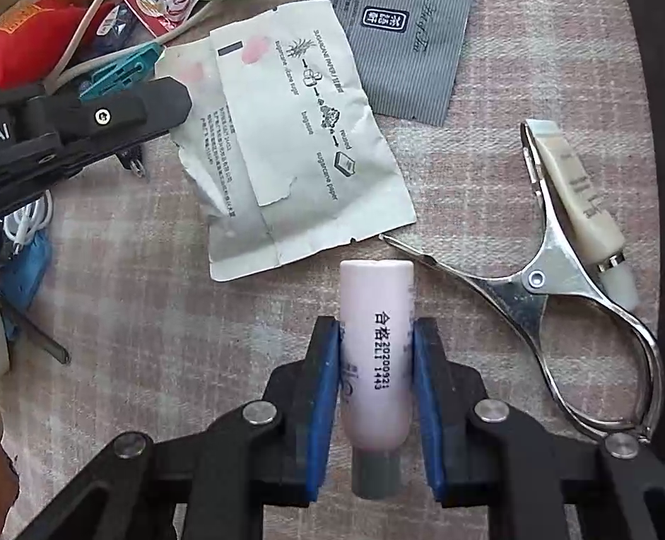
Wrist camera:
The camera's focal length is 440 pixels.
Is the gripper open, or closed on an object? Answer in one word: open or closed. closed
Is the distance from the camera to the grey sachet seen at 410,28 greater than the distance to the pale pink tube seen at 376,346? yes
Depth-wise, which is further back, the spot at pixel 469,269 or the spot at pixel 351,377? The spot at pixel 469,269 is farther.
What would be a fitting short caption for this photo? Gripper holding a small tube over a cluttered table
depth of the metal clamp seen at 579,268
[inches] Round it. I'd say 5 inches.
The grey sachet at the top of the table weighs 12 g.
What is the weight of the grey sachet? 12 g
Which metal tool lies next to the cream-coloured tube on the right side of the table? silver nippers
